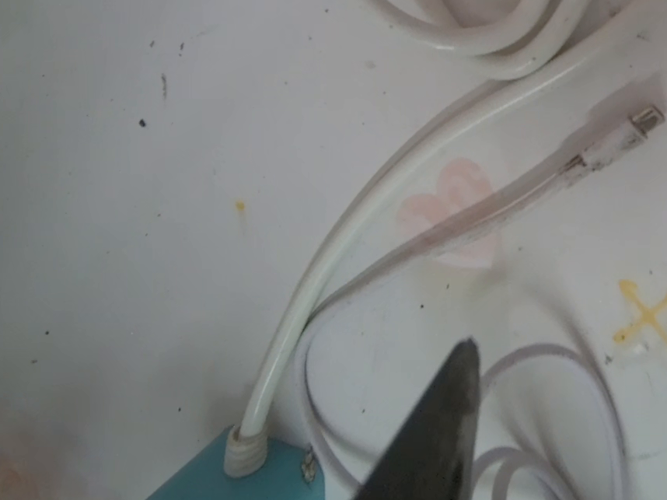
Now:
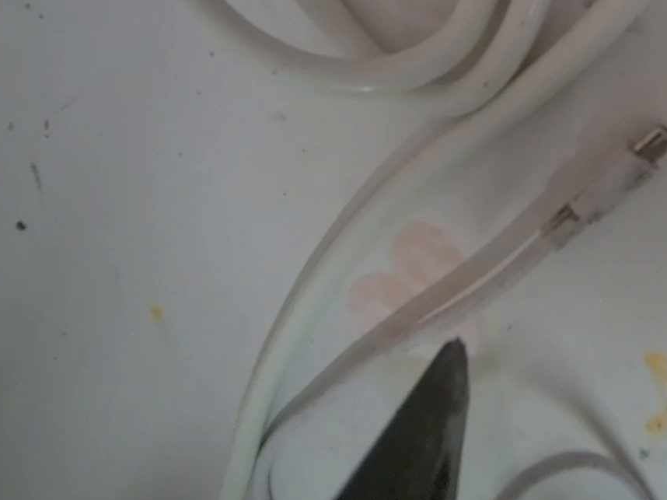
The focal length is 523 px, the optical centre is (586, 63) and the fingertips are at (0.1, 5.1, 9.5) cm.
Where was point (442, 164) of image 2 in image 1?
[489, 117]
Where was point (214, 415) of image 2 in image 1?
[271, 292]
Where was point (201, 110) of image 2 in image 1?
[312, 51]
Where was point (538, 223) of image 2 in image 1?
[554, 168]
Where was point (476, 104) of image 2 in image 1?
[523, 73]
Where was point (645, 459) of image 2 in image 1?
[608, 364]
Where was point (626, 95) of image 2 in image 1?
[630, 81]
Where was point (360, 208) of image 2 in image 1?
[420, 142]
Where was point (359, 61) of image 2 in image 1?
[445, 29]
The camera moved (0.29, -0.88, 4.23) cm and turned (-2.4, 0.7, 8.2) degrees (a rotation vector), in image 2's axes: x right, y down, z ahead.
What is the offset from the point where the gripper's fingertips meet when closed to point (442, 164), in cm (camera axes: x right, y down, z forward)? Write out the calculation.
Match in image 1: (489, 117)
Lens distortion: small
Without the rotation = (489, 117) rotated by (2.4, -0.7, -8.2) degrees = (490, 109)
Shift in y = 109 - 164 = -55 px
Pixels from centre = 109 - 63 = 46 px
Depth = (focal length * move down - pixels from centre * move ahead) / shift = (523 * (-0.88) - 46 * 4.23) / (-55) = (-460.24 - 194.58) / (-55) = -654.82 / (-55) = 11.9 cm
Right of the camera ≈ -3.3 cm
Down from the camera ≈ 2.1 cm
From the fingertips = (right, down, depth) - fingertips = (-3.3, 2.1, 11.9) - (0.1, 5.1, 9.5) = (-3.4, -3.0, 2.4) cm
Is that point where the fingertips would close? no
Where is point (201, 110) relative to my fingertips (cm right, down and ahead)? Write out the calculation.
Match in image 1: (312, 51)
Lens distortion: small
Without the rotation = (312, 51) rotated by (2.4, -0.7, -8.2) degrees = (303, 69)
Shift in x = 303 - 201 = 102 px
Pixels from centre = 303 - 586 = -283 px
Depth = (focal length * move right - pixels from centre * move ahead) / shift = (523 * 0.29 - (-283) * 4.23) / 102 = (151.67 - (-1197.09)) / 102 = 1348.76 / 102 = 13.2 cm
Right of the camera = (x - centre x) * depth / focal length = (201 - 586) * 13.2 / 523 = -9.7 cm
Down from the camera = (y - centre y) * depth / focal length = (110 - 63) * 13.2 / 523 = 1.2 cm
From the fingertips = (right, down, depth) - fingertips = (-9.7, 1.2, 13.2) - (0.1, 5.1, 9.5) = (-9.8, -3.9, 3.7) cm
Is that point where the fingertips would close? no
